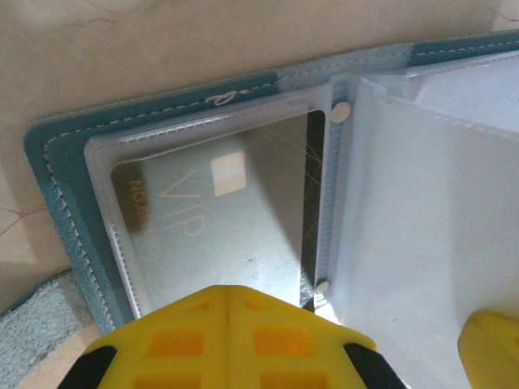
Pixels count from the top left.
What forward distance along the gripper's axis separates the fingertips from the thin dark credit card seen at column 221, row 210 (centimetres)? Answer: 1.2
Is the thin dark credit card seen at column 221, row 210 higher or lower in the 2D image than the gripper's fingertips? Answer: higher
